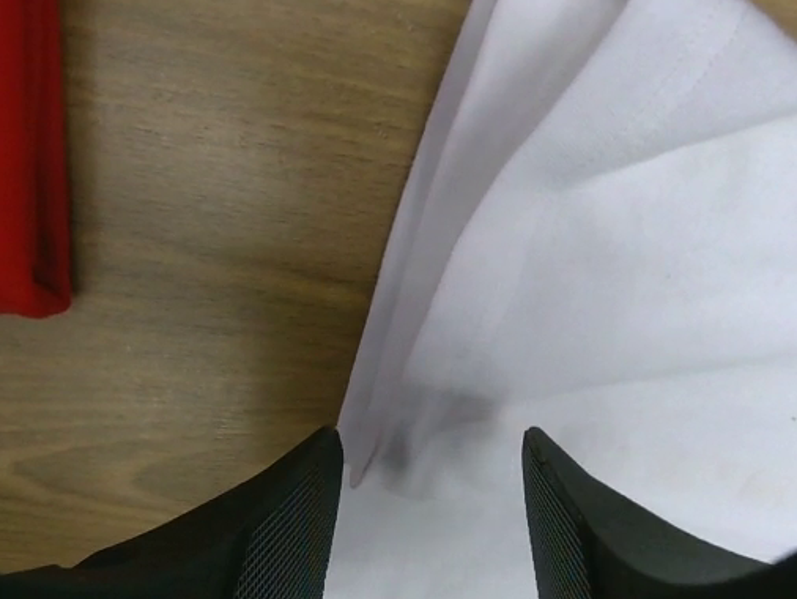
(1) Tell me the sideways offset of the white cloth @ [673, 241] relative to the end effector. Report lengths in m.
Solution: Right by 0.064 m.
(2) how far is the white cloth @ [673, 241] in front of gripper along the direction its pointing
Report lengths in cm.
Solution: 4.7 cm.
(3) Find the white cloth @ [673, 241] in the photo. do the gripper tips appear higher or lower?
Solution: Lower.
